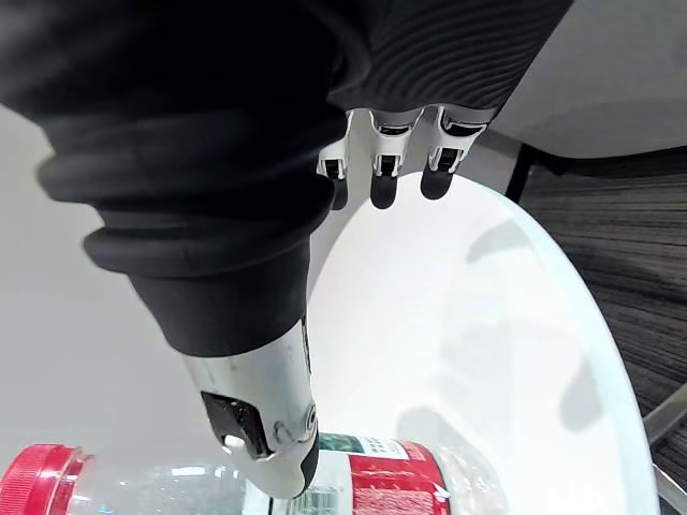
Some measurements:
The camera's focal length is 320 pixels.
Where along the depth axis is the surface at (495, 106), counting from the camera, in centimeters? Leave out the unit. 9.1
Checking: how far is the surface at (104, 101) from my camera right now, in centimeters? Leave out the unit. 4.0
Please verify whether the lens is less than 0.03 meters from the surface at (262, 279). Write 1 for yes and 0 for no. 0
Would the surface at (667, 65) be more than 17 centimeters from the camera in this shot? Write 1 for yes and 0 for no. 1
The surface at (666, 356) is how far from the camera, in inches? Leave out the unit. 21.4
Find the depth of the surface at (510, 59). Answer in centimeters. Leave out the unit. 6.9
